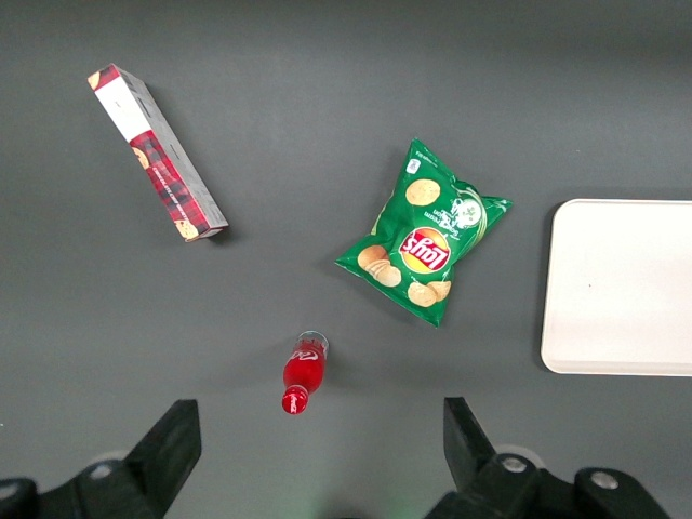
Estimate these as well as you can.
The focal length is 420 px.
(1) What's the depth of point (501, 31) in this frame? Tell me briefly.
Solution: Close to 57.1 cm.
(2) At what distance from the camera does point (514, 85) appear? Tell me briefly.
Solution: I'd estimate 58.3 cm.
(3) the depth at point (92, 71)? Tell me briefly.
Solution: Roughly 58.8 cm.
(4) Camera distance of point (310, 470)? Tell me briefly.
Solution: It's 68.1 cm away.
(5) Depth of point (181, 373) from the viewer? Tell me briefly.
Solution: About 65.7 cm from the camera.
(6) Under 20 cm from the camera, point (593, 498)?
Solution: yes
